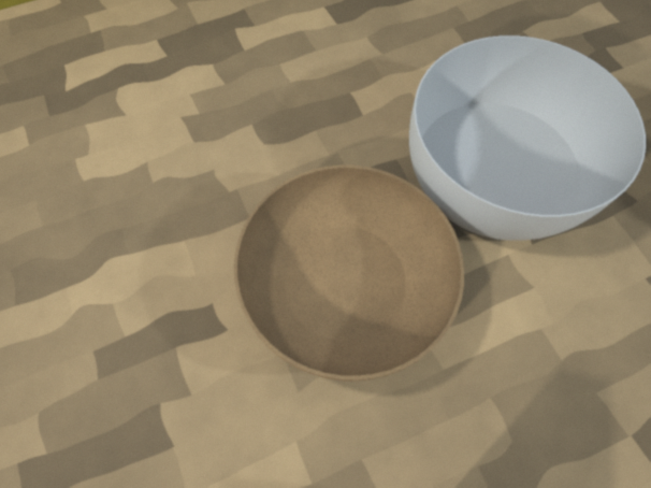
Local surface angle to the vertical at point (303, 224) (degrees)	60°
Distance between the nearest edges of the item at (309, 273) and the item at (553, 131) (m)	0.010 meters
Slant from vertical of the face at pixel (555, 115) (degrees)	24°
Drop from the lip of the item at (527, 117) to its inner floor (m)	0.073 meters
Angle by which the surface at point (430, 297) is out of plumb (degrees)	53°
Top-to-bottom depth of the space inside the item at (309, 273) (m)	0.044 meters
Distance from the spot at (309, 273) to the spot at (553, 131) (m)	0.287 meters
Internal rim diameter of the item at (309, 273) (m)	0.173 meters
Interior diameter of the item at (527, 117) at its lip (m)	0.184 meters
